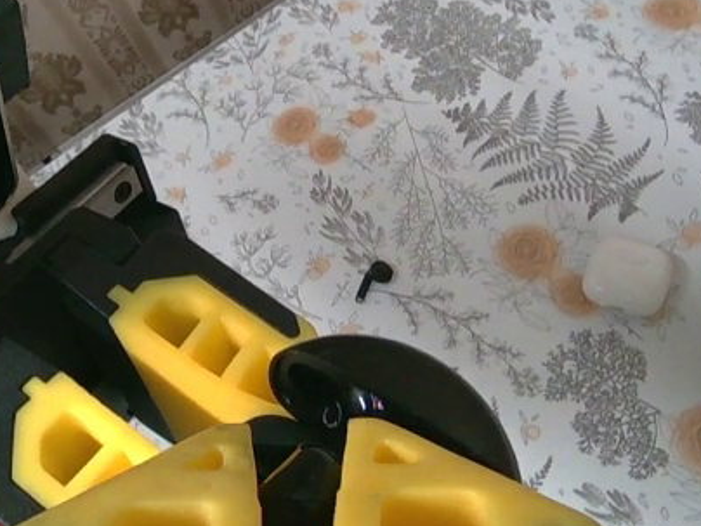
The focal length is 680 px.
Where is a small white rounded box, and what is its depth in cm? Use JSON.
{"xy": [628, 276], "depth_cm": 39.6}
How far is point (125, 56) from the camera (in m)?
0.697
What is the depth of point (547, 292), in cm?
42.4
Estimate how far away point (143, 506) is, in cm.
7.1
